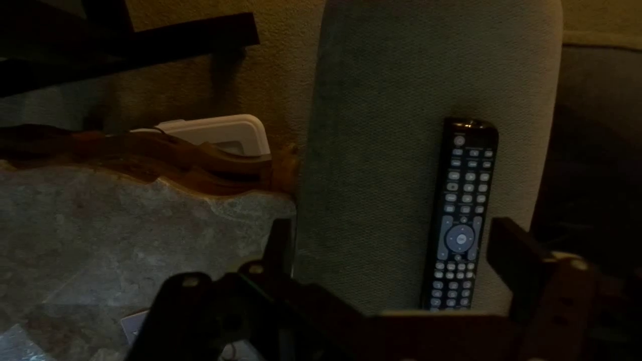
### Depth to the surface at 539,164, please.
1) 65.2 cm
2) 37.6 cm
2

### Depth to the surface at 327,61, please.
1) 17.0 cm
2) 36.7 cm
2

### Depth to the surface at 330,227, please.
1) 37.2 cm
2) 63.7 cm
1

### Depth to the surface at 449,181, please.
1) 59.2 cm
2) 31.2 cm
2

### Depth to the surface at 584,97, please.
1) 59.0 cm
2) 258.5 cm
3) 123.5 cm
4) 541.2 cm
1

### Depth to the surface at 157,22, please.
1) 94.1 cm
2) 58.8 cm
1

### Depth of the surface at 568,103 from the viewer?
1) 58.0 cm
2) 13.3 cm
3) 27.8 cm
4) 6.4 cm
1

